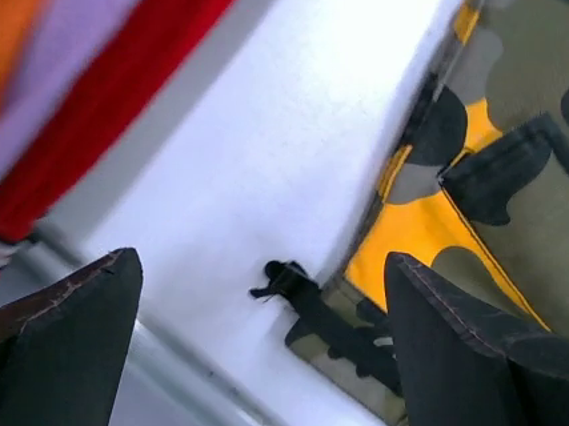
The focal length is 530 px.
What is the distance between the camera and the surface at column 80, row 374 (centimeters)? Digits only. 10.8
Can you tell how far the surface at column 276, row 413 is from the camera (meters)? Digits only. 0.291
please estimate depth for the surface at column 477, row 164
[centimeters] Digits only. 24.0
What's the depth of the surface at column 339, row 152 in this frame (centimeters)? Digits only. 26.8
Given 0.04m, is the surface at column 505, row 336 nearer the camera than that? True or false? false
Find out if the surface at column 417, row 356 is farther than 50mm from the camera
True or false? true
